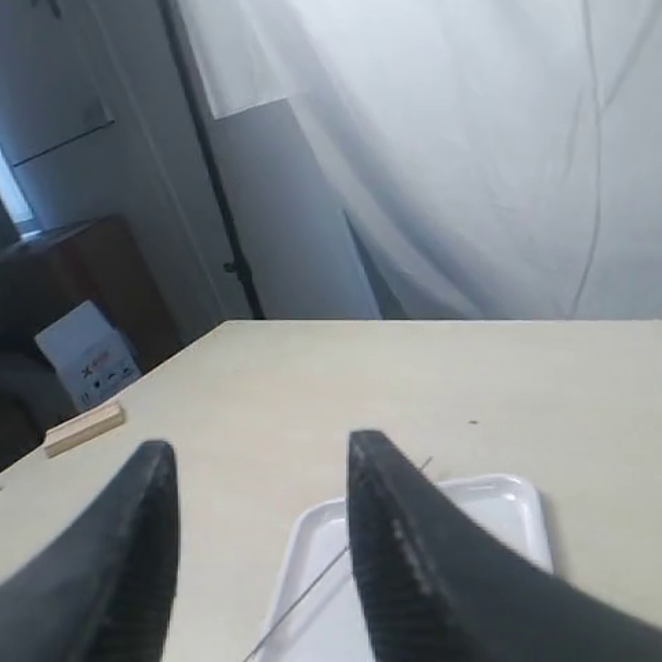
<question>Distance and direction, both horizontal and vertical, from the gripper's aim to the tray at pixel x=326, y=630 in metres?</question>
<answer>0.050 to the right, 0.300 down</answer>
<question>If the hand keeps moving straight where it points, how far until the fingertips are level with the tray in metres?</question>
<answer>0.259</answer>
